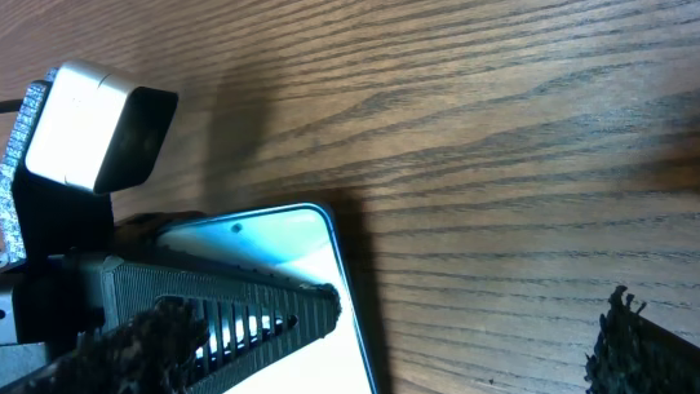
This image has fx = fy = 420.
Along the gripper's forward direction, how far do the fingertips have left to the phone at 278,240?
0.080 m
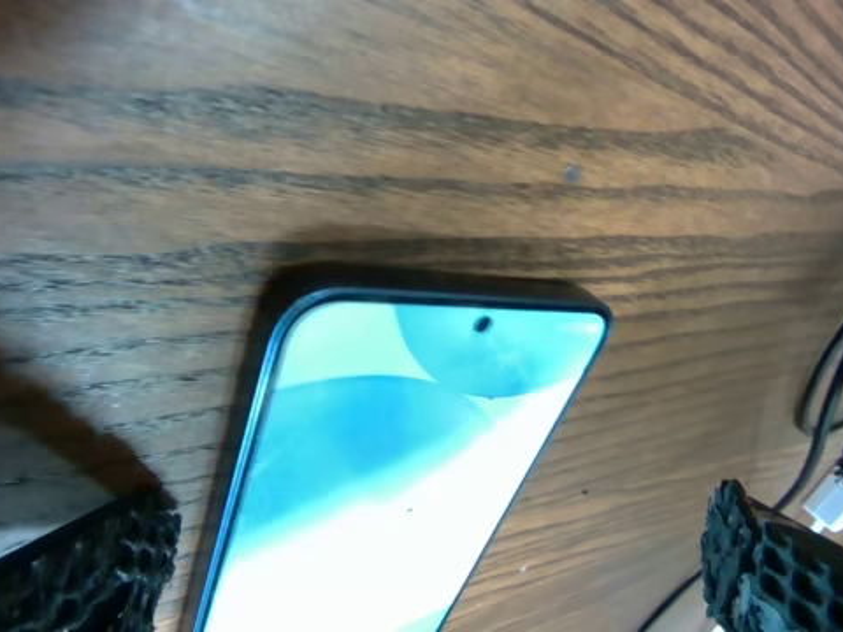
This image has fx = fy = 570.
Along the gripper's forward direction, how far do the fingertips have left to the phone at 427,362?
0.016 m
